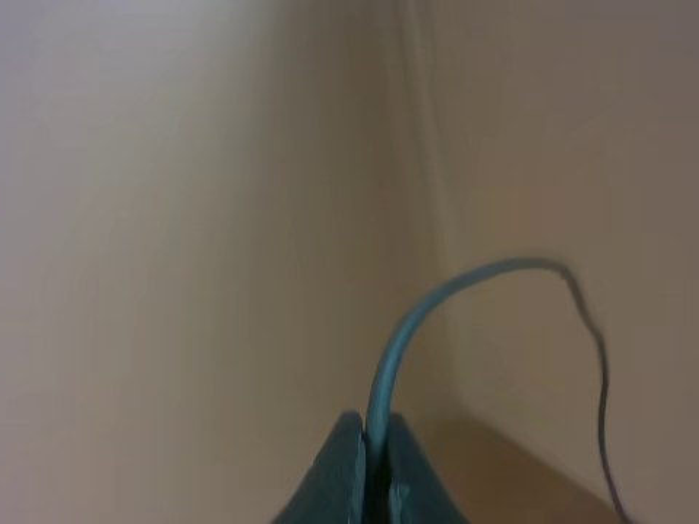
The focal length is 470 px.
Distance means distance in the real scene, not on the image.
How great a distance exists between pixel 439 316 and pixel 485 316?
0.083m

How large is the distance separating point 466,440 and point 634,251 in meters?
0.383

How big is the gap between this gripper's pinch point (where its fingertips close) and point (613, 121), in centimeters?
30.1

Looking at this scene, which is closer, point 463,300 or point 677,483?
point 677,483

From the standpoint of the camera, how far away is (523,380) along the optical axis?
490mm

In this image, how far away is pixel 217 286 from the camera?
0.458 meters

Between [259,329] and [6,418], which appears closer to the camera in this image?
[6,418]

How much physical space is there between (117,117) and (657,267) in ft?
1.389

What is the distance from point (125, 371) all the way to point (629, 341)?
430 mm

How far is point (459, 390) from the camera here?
620 millimetres

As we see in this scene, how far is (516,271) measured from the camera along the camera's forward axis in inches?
17.13

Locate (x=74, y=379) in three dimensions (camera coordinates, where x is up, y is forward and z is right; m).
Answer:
(-0.100, 0.414, -0.234)

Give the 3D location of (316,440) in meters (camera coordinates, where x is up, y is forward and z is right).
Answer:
(-0.210, 0.559, -0.038)

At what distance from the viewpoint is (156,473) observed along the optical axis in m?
0.472

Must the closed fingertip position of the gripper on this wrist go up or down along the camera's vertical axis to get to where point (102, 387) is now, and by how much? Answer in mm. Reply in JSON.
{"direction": "down", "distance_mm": 77}

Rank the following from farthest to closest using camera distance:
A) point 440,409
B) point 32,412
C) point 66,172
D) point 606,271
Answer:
point 440,409 → point 32,412 → point 66,172 → point 606,271

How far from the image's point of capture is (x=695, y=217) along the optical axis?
0.926 feet

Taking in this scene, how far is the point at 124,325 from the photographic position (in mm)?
425

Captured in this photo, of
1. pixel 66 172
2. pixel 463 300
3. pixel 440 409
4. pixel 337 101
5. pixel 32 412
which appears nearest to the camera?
pixel 66 172

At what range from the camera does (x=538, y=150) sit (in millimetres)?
365

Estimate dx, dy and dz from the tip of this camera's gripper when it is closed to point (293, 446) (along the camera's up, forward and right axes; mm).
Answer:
(-176, 450, -68)

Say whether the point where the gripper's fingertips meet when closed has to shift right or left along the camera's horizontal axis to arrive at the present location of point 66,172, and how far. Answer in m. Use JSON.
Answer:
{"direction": "left", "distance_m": 0.225}

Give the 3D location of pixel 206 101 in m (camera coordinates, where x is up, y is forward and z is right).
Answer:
(0.139, 0.414, -0.124)

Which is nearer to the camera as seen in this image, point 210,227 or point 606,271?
point 606,271

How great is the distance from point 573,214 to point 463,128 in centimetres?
12.8

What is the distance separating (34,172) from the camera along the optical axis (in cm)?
36.7

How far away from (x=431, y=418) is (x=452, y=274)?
0.241 meters
